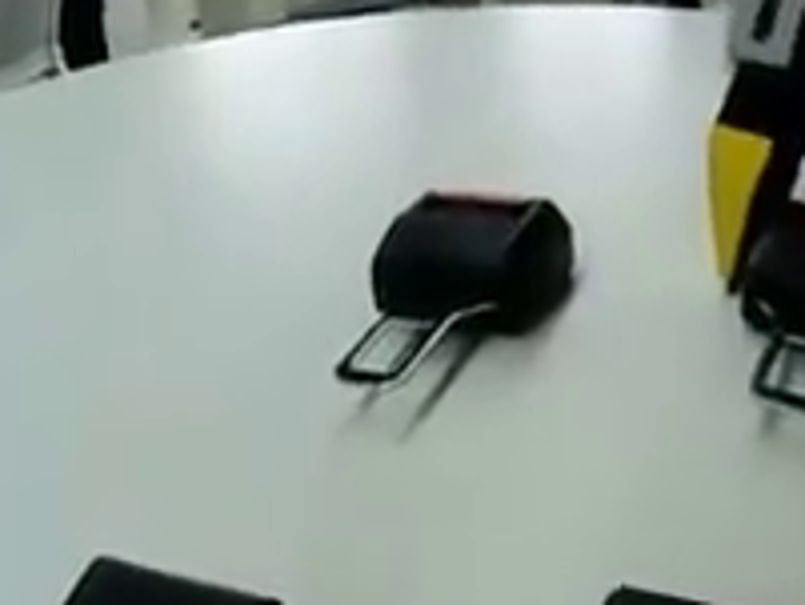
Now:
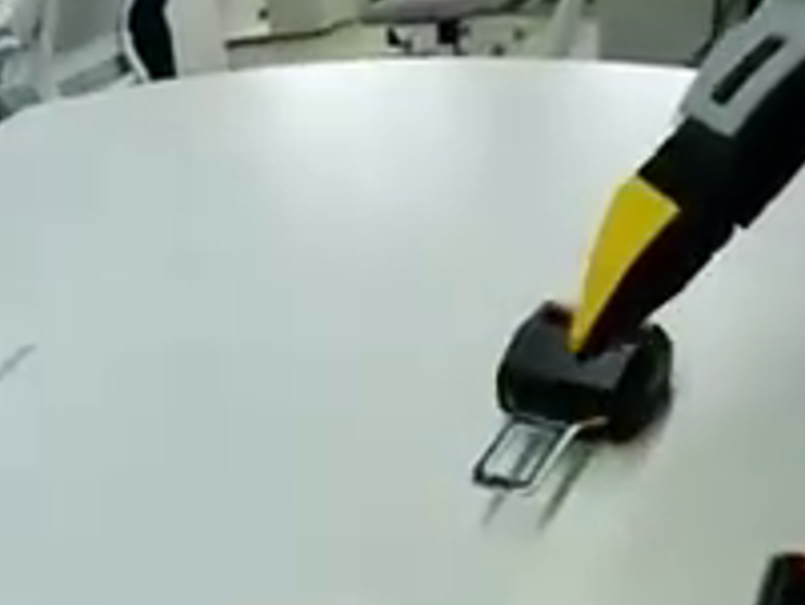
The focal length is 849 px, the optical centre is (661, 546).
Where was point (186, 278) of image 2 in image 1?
[74, 235]
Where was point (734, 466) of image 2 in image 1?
[640, 350]
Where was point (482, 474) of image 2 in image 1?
[348, 370]
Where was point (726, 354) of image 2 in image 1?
[640, 245]
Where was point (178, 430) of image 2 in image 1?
[46, 375]
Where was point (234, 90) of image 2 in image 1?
[144, 68]
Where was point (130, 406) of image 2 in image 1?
[4, 359]
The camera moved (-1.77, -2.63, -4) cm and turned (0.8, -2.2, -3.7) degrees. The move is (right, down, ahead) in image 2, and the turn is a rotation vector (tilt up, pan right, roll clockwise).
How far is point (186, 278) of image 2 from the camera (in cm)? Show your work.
Same point in image 1: (74, 235)
Lens distortion: too large to triangulate
Estimated depth ≈ 37.1 cm
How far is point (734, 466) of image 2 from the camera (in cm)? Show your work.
Same point in image 1: (640, 350)
Lens distortion: small
With the camera's turn undone = (640, 350) rotated by (-0.8, 2.2, 3.7) degrees = (685, 363)
Shift in y = 363 - 466 = -103 px
Pixels from centre = 363 - 546 = -183 px
Depth = (focal length * move down - pixels from centre * move ahead) / shift = (849 * (-2.63) - (-183) * (-4)) / (-103) = (-2232.87 - 732) / (-103) = -2964.87 / (-103) = 28.8 cm
